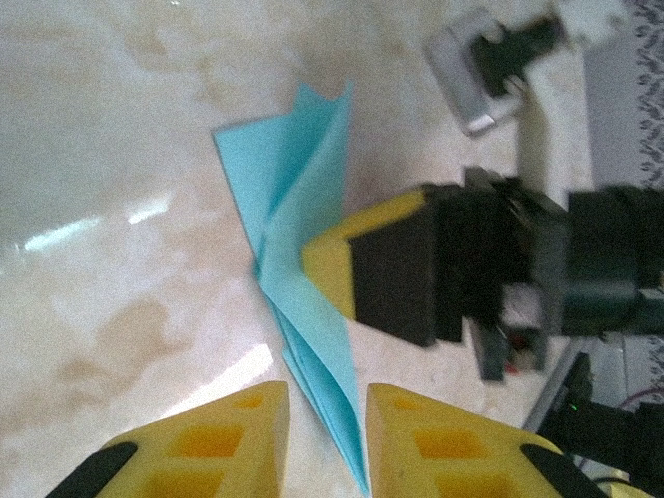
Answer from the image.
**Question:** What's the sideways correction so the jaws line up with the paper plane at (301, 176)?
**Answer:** 1.3 centimetres left.

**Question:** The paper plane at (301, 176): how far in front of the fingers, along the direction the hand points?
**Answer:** 11.6 centimetres.

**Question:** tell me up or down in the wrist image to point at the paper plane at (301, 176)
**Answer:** Up.

